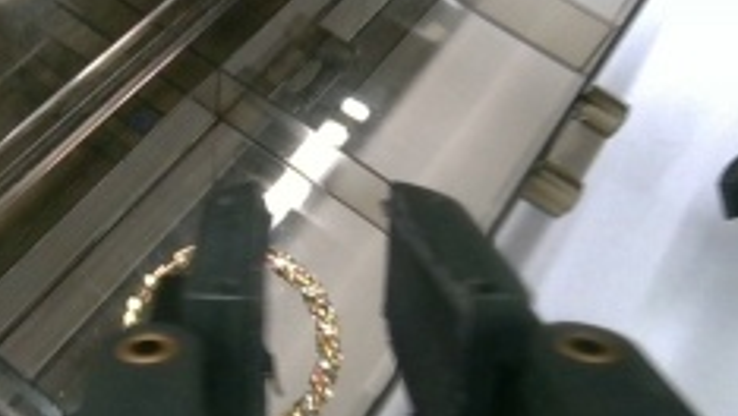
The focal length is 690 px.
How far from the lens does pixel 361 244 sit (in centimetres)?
23.1

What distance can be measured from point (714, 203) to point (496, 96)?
0.277 ft

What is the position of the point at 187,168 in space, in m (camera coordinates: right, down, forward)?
(-0.046, -0.010, 0.168)

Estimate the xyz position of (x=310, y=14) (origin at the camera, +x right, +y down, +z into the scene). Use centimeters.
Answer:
(-1.6, -5.2, 18.2)

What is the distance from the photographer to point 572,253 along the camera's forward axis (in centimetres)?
24.5

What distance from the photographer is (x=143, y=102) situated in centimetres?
13.1

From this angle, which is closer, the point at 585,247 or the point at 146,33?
the point at 146,33

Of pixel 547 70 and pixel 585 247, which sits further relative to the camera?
pixel 547 70

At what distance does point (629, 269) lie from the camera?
0.808 feet

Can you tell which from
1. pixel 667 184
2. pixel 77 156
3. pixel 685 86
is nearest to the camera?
pixel 77 156

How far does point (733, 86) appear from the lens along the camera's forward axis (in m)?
0.295

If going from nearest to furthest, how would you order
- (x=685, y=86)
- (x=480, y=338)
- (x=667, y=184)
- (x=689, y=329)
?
(x=480, y=338) → (x=689, y=329) → (x=667, y=184) → (x=685, y=86)

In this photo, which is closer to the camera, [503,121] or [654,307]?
[654,307]

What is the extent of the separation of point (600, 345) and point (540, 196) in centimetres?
8.0

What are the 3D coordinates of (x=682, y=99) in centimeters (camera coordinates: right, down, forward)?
(12.0, -4.2, 28.8)

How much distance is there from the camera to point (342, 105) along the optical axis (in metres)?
0.257

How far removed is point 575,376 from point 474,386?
0.012 m

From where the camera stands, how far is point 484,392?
0.251 feet

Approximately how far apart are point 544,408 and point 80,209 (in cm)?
9.8

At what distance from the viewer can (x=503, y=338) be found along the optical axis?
2.94 inches

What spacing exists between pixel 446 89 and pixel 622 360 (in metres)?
0.208

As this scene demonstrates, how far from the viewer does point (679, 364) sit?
23.4 cm
